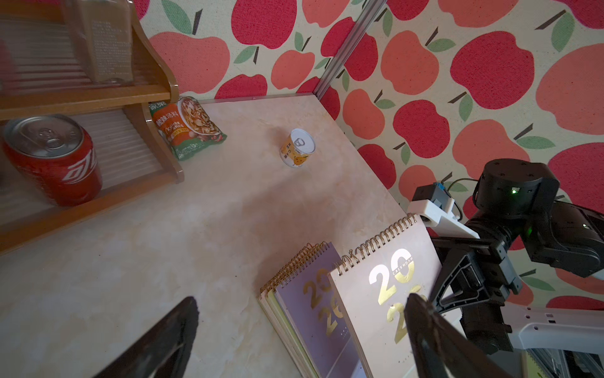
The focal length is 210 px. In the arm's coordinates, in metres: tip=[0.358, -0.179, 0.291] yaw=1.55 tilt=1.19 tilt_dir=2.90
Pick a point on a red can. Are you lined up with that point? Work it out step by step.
Red can: at (47, 145)
Going straight down, the gripper lands at: (199, 343)
Error right in the picture ≈ -0.203 m
Error up in the picture ≈ 0.142 m
Picture right, in the arm's axes = (cos(yaw), sin(yaw)) = (cos(1.55), sin(1.55)) = (0.021, 1.000)
Picture up, in the arm's axes = (-sin(yaw), cos(yaw)) = (-1.000, 0.021)
Move = error right × picture right + error up × picture up = -0.203 × (0.021, 1.000) + 0.142 × (-1.000, 0.021) = (-0.146, -0.200) m
New position = tip + move = (0.358, -0.179) + (-0.146, -0.200) = (0.212, -0.379) m
Distance to move = √((-0.146)² + (-0.200)²) = 0.248 m
Lined up (within 0.02 m)? 0.248 ≥ 0.02, so no
